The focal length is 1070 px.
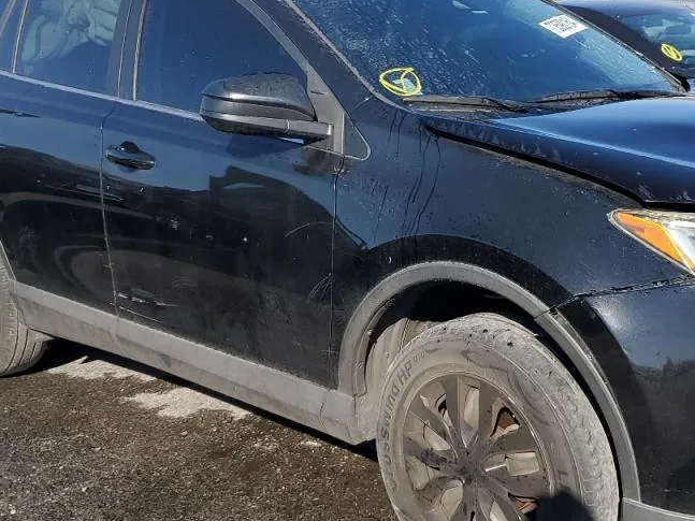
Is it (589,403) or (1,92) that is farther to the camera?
(1,92)

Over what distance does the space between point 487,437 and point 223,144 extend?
1.29 m

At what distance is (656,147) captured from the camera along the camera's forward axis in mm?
2754

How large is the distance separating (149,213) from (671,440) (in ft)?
6.51

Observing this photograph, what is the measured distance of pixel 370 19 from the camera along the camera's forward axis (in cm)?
351

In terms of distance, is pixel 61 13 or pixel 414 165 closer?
pixel 414 165

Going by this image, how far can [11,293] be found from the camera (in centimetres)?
461

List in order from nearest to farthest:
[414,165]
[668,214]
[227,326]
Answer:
[668,214]
[414,165]
[227,326]

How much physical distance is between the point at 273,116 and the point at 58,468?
68.0 inches

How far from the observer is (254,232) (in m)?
3.34

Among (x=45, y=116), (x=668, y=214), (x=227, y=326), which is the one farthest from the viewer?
(x=45, y=116)

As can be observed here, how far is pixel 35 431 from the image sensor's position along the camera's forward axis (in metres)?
4.43

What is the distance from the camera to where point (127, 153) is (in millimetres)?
3784

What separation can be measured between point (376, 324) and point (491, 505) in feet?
2.05

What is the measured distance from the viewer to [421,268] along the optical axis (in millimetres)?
2897

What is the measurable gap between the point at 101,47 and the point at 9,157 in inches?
25.6

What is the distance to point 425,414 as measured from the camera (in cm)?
299

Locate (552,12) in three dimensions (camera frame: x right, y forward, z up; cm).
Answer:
(80, 411, 96)

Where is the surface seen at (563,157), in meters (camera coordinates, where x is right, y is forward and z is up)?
(0.55, 2.68, 0.26)

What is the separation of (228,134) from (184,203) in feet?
0.95

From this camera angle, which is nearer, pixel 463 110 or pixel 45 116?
pixel 463 110

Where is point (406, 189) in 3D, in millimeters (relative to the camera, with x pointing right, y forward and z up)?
(165, 2958, 196)

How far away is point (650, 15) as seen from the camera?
26.5ft
